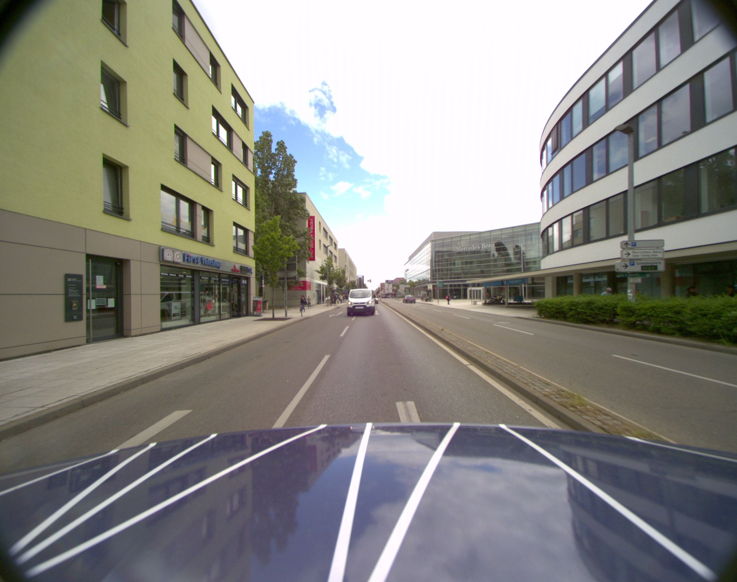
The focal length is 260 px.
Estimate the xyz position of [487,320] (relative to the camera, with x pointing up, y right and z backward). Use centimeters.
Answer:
(-183, 798, -1751)

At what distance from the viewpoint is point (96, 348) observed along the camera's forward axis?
7993mm

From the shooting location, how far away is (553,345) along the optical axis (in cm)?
901

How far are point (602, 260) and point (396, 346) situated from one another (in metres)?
14.9

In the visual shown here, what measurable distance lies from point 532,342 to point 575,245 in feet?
58.4

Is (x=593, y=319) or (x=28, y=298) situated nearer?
(x=28, y=298)

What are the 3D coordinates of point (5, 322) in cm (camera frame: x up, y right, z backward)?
(-67, -855, -606)

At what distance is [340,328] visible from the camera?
42.7 feet

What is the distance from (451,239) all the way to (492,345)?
62.4m

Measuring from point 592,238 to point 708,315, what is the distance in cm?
1054

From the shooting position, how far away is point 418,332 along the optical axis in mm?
11308

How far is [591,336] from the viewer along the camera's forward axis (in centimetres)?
1081

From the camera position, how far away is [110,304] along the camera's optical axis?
8.85m

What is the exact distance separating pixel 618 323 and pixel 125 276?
66.4 feet

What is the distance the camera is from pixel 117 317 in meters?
9.00

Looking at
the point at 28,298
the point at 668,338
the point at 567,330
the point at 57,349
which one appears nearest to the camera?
the point at 28,298

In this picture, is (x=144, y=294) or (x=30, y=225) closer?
(x=30, y=225)

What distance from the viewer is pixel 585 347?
29.1 ft

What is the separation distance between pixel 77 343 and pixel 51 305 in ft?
4.21

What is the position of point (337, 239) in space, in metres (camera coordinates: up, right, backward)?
(12.87, -7.84, -61.63)

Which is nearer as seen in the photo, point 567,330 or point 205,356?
point 205,356

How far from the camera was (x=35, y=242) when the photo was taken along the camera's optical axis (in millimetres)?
6629

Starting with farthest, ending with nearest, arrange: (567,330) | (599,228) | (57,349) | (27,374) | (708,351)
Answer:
(599,228) → (567,330) → (708,351) → (57,349) → (27,374)
